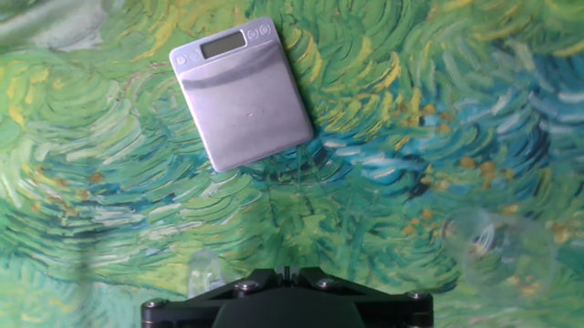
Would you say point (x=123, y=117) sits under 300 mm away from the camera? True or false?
False.

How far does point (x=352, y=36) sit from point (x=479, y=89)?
138 mm.

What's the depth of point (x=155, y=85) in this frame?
409 mm.

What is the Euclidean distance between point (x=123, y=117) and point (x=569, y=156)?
452 mm.

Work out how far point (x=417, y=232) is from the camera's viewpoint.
425 mm.

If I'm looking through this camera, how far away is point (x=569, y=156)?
421 mm.

